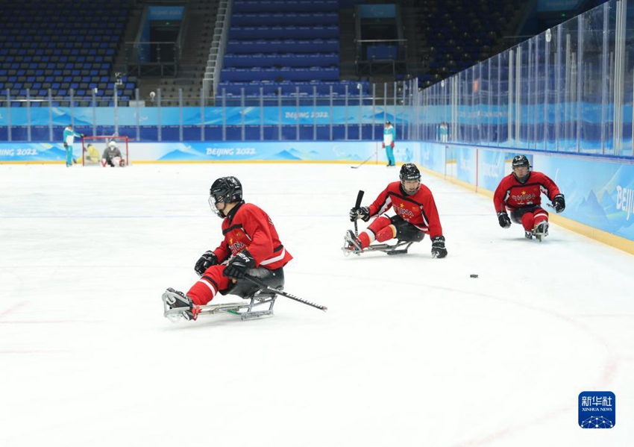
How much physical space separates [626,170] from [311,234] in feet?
11.3

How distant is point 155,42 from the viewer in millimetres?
38469

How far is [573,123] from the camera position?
10.4 meters

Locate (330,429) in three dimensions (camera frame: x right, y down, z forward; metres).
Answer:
(0.05, 0.76, 3.24)

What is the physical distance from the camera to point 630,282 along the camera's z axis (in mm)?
6676

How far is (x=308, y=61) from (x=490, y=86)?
23.2 meters

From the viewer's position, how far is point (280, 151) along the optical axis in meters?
31.3

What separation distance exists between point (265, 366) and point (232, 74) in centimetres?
3398

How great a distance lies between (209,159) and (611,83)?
2347 centimetres

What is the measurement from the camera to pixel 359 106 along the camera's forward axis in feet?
100

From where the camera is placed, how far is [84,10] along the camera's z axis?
136 feet

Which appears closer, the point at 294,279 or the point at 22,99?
the point at 294,279

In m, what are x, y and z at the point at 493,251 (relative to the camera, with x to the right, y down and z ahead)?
(1.71, 0.27, 8.55)

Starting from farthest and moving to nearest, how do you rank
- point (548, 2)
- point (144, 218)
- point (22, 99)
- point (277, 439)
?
point (548, 2) → point (22, 99) → point (144, 218) → point (277, 439)

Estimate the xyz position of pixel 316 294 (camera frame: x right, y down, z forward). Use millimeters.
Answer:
(-3, 496, 6180)

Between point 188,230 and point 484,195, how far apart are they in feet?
23.1

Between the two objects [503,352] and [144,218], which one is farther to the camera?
[144,218]

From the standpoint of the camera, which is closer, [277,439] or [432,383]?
[277,439]

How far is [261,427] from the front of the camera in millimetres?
3262

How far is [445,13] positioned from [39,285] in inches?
1426

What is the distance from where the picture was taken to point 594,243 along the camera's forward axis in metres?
9.08

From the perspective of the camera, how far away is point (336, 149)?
31.1 metres

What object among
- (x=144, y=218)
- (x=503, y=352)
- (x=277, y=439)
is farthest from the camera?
(x=144, y=218)
